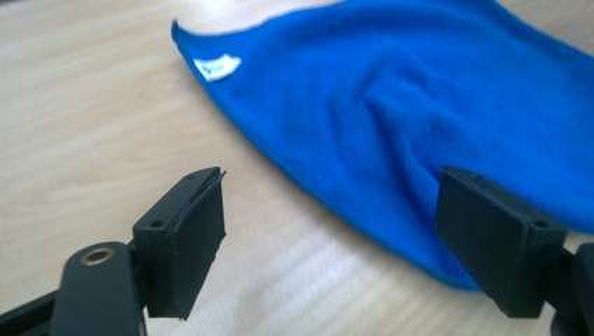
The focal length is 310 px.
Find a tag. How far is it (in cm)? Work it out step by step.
Position in the image: (217, 67)
Edge pixels: (199, 70), (239, 64)
Size in the image = sqrt((239 - 199)^2 + (70 - 64)^2) = 40 px
Physical size ≈ 3.0 cm
Distance = focal length * physical size / size in the image = 310 * 3.0 / 40 = 23.2 cm
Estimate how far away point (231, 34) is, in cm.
25.4
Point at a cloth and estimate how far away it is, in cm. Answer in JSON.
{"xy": [392, 119], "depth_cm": 19.1}
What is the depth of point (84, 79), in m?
0.22
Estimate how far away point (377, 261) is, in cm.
15.5
